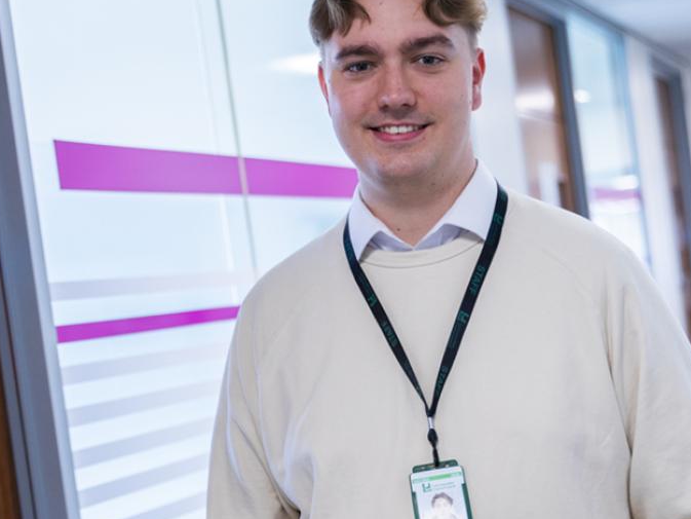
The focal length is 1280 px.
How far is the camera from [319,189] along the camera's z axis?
341 cm

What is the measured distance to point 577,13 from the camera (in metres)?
5.86

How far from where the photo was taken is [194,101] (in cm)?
284

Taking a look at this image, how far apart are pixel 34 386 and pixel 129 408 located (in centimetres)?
29

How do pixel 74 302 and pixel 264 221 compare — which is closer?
pixel 74 302

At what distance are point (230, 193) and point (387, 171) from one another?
1.35 m

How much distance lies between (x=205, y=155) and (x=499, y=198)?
4.21 feet

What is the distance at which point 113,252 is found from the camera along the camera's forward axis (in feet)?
8.13

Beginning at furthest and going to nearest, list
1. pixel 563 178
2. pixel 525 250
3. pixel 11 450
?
pixel 563 178, pixel 11 450, pixel 525 250

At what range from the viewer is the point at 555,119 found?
5.61m

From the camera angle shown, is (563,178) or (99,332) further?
(563,178)

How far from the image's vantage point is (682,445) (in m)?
1.52

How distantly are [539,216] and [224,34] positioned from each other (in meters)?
1.52

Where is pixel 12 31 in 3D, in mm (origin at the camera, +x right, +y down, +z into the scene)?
(-592, -405, 2270)

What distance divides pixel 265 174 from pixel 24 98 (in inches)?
35.7

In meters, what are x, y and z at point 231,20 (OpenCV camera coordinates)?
(-0.27, -0.57, 3.06)

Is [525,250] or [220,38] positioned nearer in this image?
[525,250]

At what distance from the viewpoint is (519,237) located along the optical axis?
1.65 meters

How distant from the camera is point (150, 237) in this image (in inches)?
102

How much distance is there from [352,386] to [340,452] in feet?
0.29

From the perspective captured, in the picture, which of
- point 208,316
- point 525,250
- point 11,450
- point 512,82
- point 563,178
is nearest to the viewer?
point 525,250

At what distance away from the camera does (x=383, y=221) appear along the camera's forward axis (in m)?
1.70

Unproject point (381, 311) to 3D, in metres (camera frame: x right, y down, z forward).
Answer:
(0.05, 0.07, 1.64)
